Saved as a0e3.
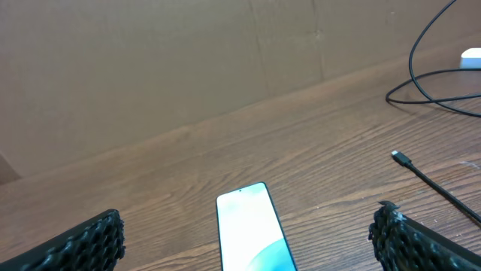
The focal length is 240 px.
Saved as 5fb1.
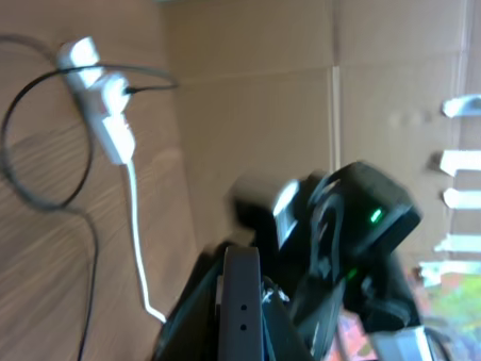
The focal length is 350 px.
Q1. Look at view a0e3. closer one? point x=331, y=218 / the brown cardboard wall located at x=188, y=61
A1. Point x=331, y=218

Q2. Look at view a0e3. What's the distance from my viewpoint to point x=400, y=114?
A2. 419 mm

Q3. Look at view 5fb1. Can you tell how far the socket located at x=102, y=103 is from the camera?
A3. 490 mm

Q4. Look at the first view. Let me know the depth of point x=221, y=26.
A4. 538 mm

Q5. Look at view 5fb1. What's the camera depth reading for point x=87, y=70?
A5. 489 mm

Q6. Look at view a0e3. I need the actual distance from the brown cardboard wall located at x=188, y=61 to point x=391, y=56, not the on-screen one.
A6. 531 mm

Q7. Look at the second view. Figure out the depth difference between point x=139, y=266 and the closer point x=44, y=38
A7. 232 mm

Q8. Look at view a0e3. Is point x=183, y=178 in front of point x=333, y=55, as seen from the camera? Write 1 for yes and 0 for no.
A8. 1

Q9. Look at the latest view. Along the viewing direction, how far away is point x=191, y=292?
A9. 231 mm

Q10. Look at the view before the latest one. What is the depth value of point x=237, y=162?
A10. 426 mm

